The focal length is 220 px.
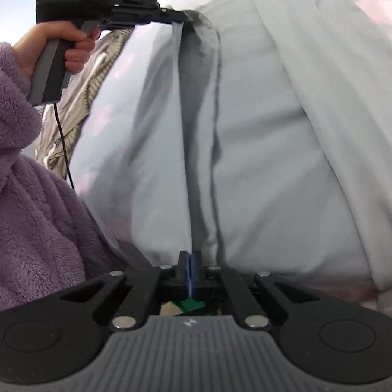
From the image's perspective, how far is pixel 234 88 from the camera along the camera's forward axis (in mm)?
204

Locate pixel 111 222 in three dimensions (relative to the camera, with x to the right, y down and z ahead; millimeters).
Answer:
(-113, 35, 288)

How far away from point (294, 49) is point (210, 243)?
210 millimetres

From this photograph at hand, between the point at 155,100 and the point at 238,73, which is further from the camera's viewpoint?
the point at 155,100

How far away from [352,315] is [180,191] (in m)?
0.17

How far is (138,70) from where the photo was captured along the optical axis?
1.222ft

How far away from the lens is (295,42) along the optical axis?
181mm

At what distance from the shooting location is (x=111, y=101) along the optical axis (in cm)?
39.7

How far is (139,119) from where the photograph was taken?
0.921 ft

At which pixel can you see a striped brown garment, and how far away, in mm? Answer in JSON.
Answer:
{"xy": [80, 99], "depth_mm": 481}

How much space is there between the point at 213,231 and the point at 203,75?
0.18 m

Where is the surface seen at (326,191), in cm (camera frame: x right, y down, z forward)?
(8.7, -0.4, 13.3)

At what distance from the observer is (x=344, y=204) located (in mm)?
125

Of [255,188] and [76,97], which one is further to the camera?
[76,97]

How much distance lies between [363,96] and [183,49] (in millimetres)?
253

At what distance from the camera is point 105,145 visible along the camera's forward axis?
1.124 ft

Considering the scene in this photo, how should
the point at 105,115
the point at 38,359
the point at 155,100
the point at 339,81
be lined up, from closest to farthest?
the point at 38,359 < the point at 339,81 < the point at 155,100 < the point at 105,115

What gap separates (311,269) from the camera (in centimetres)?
14.0
